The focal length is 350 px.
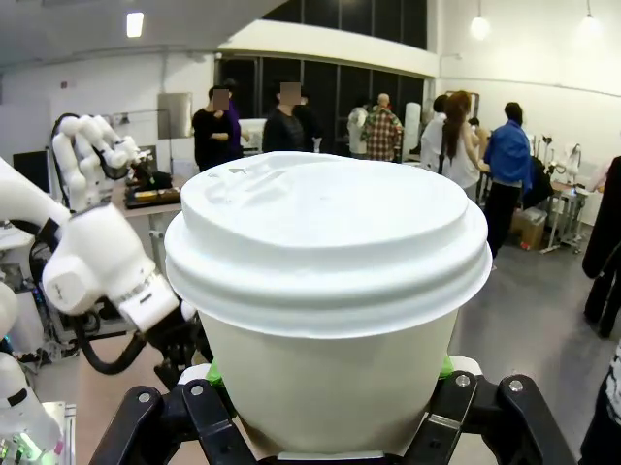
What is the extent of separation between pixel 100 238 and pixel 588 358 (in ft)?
9.361

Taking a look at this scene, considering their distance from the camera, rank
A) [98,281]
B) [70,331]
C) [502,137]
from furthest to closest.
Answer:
[502,137] → [70,331] → [98,281]

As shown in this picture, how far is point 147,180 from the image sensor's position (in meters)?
2.163

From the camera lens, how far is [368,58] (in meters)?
6.663

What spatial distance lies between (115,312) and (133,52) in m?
5.203

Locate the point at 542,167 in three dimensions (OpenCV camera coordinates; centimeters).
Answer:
(286.9, -91.0, 365.0)

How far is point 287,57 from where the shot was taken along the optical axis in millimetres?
6209

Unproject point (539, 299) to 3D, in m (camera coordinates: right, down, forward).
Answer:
(2.097, 0.544, 2.734)

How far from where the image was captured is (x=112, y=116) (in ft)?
17.239

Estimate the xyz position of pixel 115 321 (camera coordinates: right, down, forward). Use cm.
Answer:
(-124.6, 51.5, 197.9)

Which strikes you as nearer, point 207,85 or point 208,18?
point 208,18

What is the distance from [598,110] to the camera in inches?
161.47

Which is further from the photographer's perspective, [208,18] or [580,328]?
[208,18]

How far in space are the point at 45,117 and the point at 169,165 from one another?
2.604 m

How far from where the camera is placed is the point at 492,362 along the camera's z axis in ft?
6.630

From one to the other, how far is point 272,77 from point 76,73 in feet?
12.165

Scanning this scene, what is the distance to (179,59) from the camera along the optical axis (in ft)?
17.895

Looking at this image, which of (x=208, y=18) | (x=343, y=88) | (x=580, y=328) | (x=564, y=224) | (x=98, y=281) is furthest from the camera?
(x=343, y=88)

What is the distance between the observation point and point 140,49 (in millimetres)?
5048

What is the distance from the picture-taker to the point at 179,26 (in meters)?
3.833

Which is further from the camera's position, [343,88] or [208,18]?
[343,88]

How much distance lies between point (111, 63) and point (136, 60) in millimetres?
468

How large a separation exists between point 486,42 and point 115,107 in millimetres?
7257
